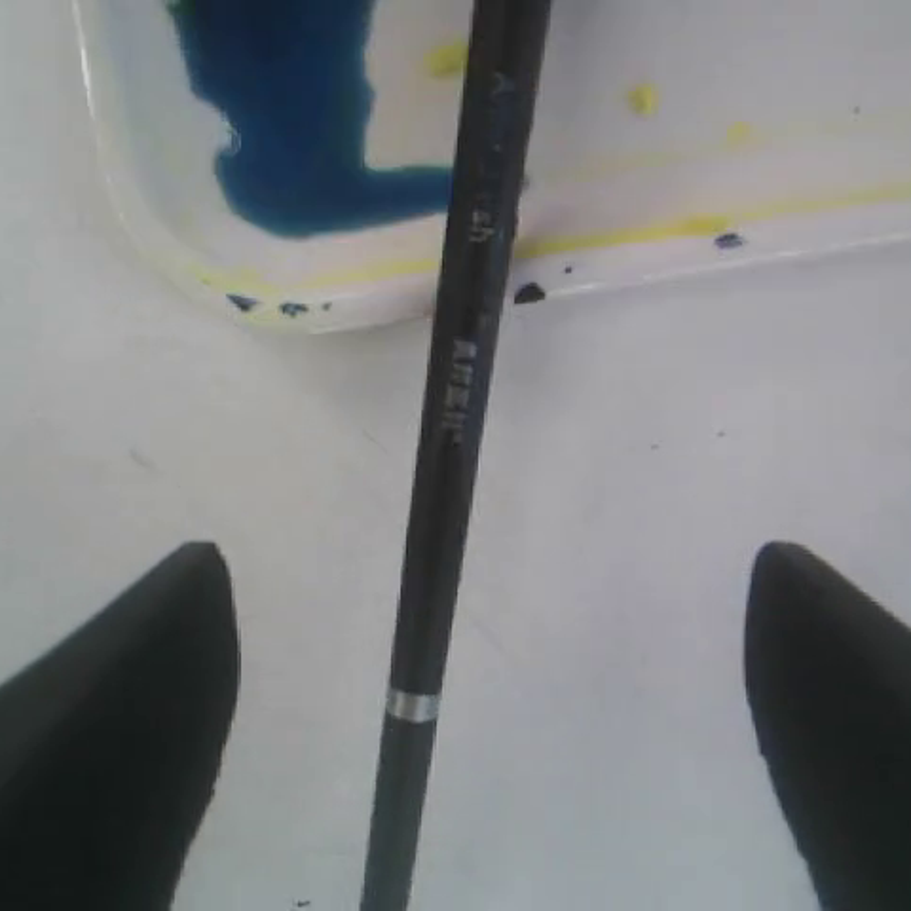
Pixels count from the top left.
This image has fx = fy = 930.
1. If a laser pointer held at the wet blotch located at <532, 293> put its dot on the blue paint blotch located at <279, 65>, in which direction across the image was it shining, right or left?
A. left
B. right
A.
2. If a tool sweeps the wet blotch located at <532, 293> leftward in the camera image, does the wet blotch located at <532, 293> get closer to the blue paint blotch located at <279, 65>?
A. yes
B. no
A.
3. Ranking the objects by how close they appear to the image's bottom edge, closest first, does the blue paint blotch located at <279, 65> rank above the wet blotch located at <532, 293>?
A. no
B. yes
A.
